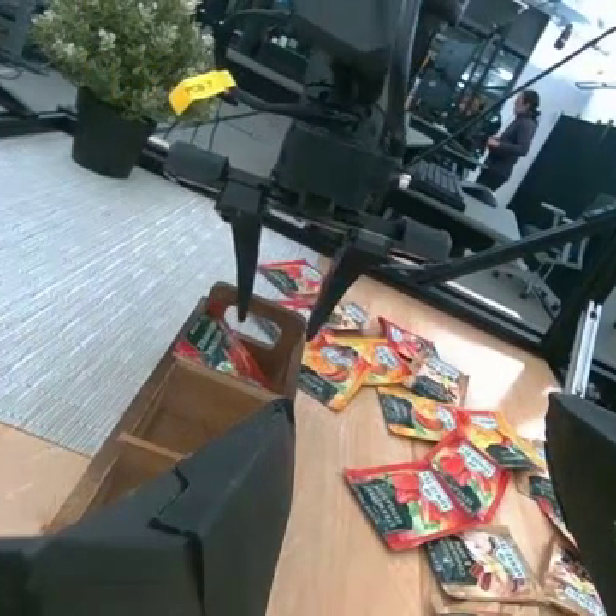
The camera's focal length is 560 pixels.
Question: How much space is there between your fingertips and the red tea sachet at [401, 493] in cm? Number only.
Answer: 27.7

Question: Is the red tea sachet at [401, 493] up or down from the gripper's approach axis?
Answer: down

